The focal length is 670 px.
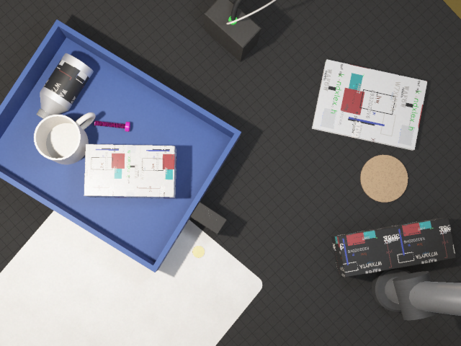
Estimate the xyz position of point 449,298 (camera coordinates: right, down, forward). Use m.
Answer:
(0.327, 0.187, 1.000)

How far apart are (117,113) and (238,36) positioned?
0.281 m

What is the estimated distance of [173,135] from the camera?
4.274 feet

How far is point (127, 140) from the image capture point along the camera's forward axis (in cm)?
129.9

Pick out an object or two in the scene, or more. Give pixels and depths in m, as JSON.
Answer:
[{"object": "bottle", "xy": [63, 86], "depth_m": 1.242}, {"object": "bolt", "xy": [114, 125], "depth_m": 1.288}]

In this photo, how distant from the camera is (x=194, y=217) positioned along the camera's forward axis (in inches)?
48.13

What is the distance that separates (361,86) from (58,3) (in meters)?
0.618

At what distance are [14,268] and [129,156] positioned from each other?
0.313 meters

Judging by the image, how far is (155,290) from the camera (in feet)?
4.196

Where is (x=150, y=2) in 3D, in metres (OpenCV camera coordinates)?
(-0.159, -0.337, 1.327)

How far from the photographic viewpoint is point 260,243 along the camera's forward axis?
1294 millimetres

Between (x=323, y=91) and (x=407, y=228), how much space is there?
0.308m

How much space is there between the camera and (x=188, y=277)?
128.3cm

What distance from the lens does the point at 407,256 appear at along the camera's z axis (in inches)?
48.43

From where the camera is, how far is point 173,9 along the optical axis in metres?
1.328
